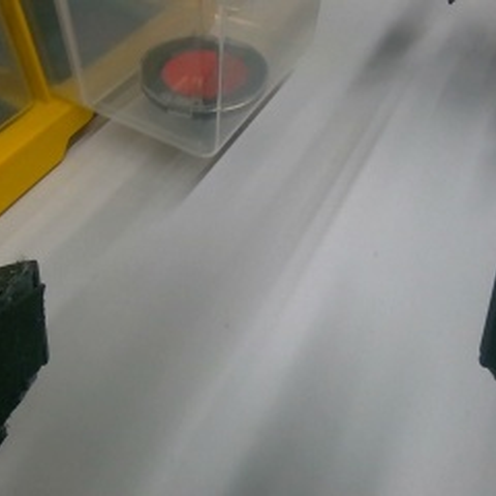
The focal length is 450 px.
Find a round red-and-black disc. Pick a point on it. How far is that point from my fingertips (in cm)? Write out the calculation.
Where the fingertips would meet: at (261, 277), depth ≈ 11.4 cm
Round red-and-black disc: at (203, 77), depth ≈ 16.5 cm
Ahead = object depth − fingertip depth = 16.5 − 11.4 = 5.1 cm
Right of the fingertips ≈ -1.7 cm
Down from the fingertips ≈ -7.0 cm
Distance = √(ahead² + right² + down²) = √(5.1² + (-1.7)² + (-7.0)²) = 8.8 cm
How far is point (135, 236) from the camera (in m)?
0.199
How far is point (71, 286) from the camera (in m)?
0.183
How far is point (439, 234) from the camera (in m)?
0.203
